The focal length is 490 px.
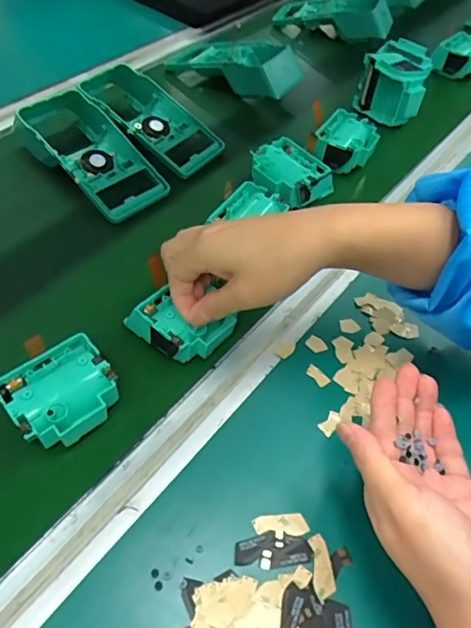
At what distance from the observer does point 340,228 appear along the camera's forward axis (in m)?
0.33

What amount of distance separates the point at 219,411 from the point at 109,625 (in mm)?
155

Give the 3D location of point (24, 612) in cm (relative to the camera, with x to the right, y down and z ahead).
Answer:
(-12.6, 17.8, 29.4)

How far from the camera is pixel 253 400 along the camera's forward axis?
0.39 meters

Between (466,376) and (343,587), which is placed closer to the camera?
(343,587)

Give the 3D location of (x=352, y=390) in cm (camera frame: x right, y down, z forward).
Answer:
(9.7, 6.3, 40.5)

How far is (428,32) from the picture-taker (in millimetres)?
1050

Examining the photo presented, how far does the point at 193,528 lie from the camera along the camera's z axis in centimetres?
32.6

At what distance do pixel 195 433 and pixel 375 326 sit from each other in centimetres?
19.1

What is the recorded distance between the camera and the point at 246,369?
0.41 metres

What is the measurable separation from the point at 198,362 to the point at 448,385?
216 millimetres

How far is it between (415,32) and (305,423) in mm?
1009

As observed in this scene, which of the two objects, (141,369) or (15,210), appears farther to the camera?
(15,210)

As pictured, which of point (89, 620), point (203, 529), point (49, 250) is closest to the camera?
point (89, 620)

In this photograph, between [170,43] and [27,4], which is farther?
[27,4]

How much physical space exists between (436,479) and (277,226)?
19.0cm

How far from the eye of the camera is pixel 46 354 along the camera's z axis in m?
0.36

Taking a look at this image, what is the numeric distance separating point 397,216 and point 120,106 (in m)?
0.45

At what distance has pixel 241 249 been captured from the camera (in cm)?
33.5

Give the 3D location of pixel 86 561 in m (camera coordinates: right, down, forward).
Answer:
(-0.094, 0.156, 0.311)

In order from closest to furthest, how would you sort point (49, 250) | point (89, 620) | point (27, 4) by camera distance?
point (89, 620) → point (49, 250) → point (27, 4)

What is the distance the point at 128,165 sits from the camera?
0.54 m

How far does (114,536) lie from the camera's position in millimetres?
321
